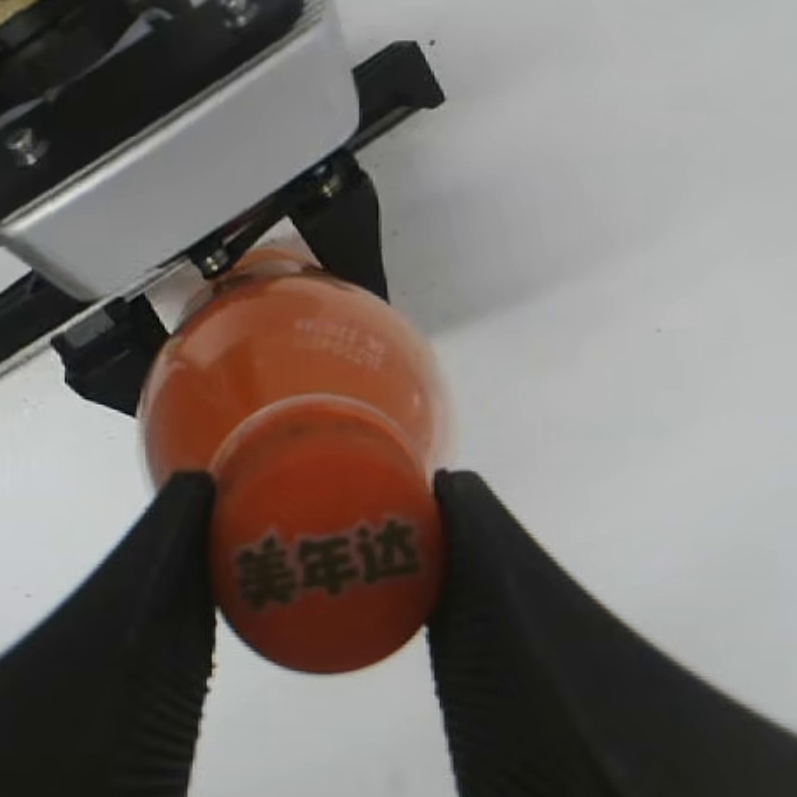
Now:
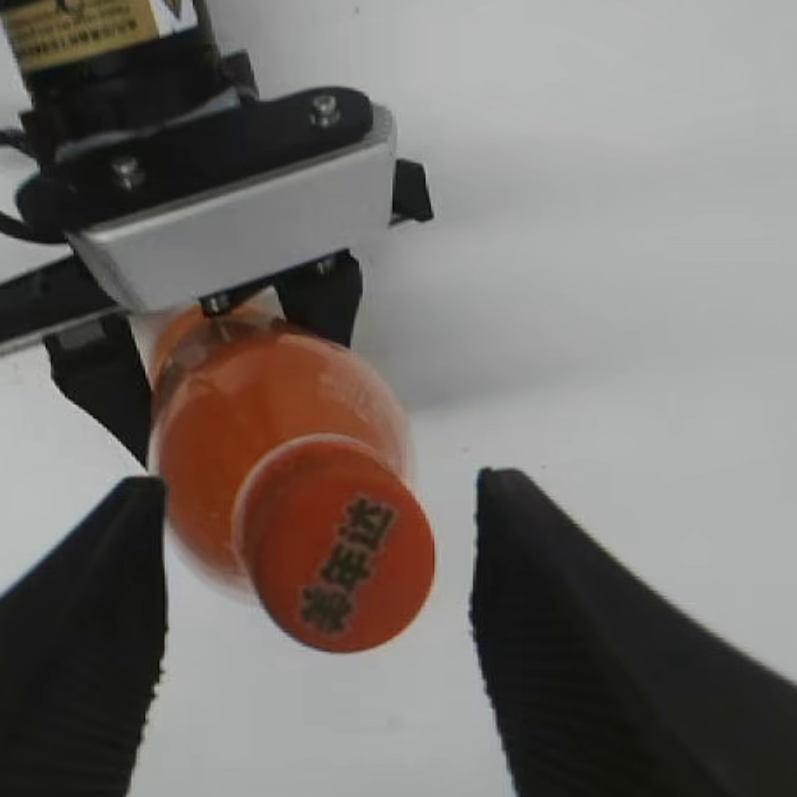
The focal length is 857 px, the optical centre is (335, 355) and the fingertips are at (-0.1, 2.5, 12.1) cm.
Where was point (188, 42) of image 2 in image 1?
out of view
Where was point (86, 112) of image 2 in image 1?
out of view
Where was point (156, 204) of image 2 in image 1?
[70, 173]
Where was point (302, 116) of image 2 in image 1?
[214, 22]
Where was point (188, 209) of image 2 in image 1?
[105, 170]
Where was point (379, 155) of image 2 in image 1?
[316, 41]
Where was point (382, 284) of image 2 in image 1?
[417, 186]
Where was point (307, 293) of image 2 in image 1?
[313, 223]
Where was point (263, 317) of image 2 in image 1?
[271, 262]
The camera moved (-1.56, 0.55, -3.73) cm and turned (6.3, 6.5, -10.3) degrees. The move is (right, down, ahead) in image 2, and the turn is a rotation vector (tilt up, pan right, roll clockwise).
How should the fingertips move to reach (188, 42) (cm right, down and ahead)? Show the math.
Match in image 1: out of view, so can't triangulate
Depth ≈ 22.0 cm
Right of the camera = (x - centre x) · depth / focal length = (188 - 335) · 22.0 / 857 = -3.8 cm
Down from the camera = (y - centre y) · depth / focal length = (42 - 355) · 22.0 / 857 = -8.0 cm
From the fingertips = (right, down, depth) - fingertips = (-3.8, -8.0, 22.0) - (-0.1, 2.5, 12.1) = (-3.7, -10.5, 9.9) cm
Between the fingers? no
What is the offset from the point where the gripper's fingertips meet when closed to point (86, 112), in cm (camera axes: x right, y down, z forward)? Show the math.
Match in image 1: out of view, so can't triangulate
Depth ≈ 20.9 cm
Right of the camera = (x - centre x) · depth / focal length = (86 - 335) · 20.9 / 857 = -6.1 cm
Down from the camera = (y - centre y) · depth / focal length = (112 - 355) · 20.9 / 857 = -5.9 cm
From the fingertips = (right, down, depth) - fingertips = (-6.1, -5.9, 20.9) - (-0.1, 2.5, 12.1) = (-6.0, -8.4, 8.8) cm
Between the fingers? no
